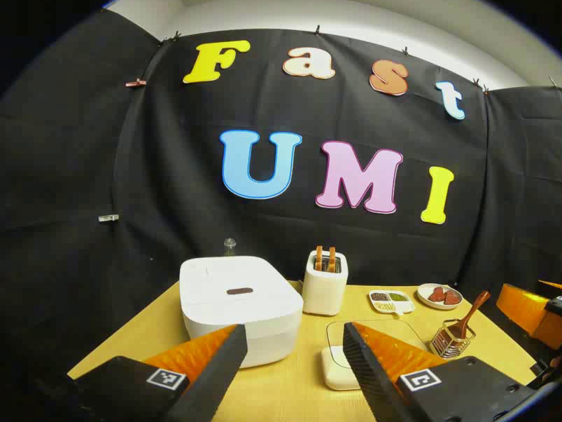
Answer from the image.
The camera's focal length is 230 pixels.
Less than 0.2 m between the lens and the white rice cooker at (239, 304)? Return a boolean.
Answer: false
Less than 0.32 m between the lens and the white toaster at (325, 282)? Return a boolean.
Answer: false
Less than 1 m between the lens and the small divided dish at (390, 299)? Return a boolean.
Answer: true
